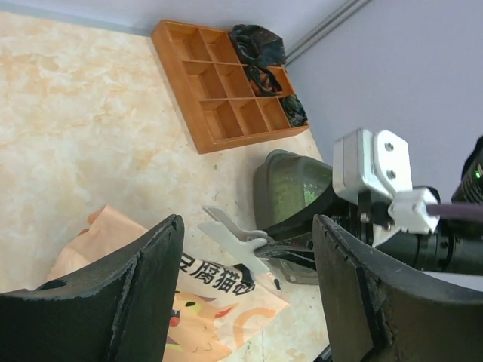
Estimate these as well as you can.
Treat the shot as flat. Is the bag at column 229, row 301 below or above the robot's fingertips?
below
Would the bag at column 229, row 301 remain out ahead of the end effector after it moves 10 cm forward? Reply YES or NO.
NO
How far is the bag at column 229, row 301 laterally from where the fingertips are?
2.1 cm left
